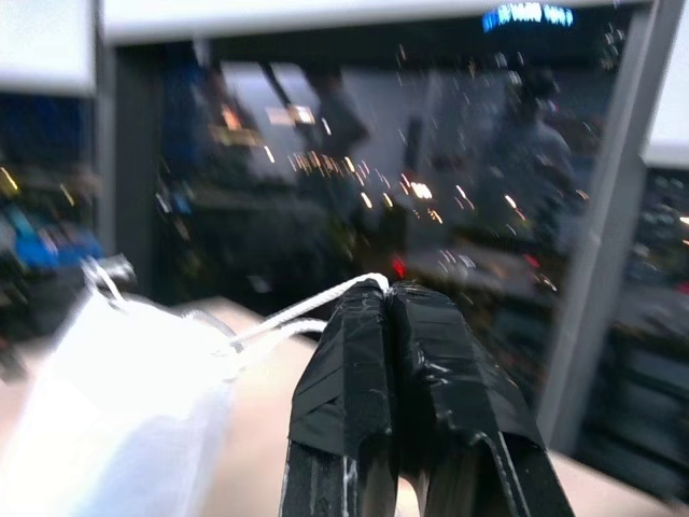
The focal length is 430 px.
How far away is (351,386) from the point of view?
6.0cm

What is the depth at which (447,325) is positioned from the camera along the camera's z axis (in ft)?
0.235

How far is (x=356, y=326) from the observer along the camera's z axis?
0.073 meters

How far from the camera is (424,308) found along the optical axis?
7.7cm

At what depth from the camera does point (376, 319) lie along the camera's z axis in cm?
7.6

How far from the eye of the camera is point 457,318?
75 millimetres

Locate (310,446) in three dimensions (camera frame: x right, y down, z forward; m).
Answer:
(-0.004, 0.025, 0.056)

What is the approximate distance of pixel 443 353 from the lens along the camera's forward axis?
2.53 inches

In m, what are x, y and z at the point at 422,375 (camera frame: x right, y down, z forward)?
(0.012, 0.017, 0.062)

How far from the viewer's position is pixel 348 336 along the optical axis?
0.070 m

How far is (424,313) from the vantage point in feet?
0.246

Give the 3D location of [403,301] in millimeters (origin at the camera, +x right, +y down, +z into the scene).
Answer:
(12, 8, 79)
